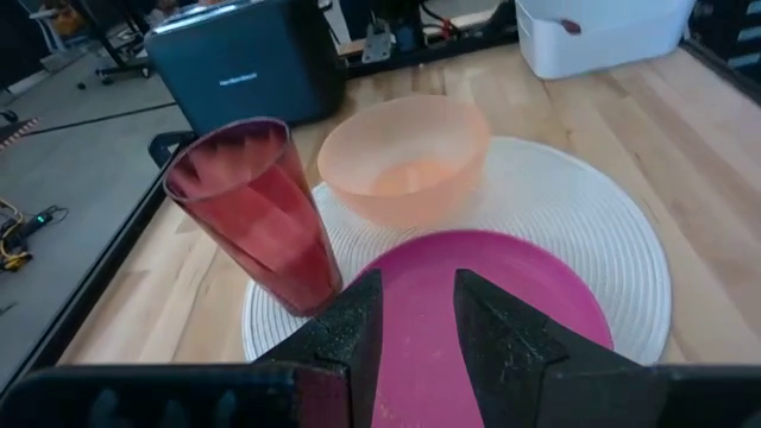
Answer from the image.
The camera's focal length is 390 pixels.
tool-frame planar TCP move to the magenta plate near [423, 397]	0.7 in to the right, then 6.0 in down
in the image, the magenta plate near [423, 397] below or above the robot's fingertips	below
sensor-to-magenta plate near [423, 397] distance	10.5 in
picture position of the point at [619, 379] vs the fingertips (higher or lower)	lower
